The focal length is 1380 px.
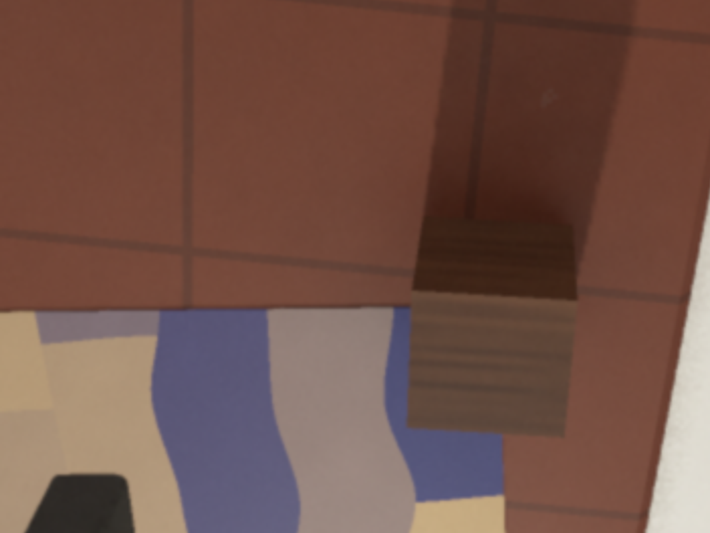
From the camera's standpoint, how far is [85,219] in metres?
0.207

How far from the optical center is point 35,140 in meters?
0.202

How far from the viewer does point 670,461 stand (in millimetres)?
1006

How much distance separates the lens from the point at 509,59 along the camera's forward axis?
18.8cm

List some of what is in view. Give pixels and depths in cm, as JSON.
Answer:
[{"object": "cube", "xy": [493, 328], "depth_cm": 18.3}]
